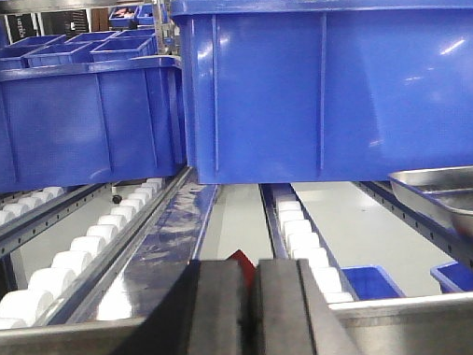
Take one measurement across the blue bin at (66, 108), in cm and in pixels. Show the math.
Physical span ≈ 16.7 cm
Edge pixels: (62, 65), (73, 184)
Span in the image = √((73 − 62)² + (184 − 65)²) = 120 px
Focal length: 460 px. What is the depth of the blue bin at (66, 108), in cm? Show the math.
Depth = focal length × physical span / span in the image = 460 × 16.7 / 120 = 64.0 cm
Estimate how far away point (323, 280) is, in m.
0.298
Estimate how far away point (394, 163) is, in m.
0.467
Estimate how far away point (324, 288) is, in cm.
28.8
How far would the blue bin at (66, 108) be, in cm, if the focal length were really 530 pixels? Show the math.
Depth = focal length × physical span / span in the image = 530 × 16.7 / 120 = 73.8 cm
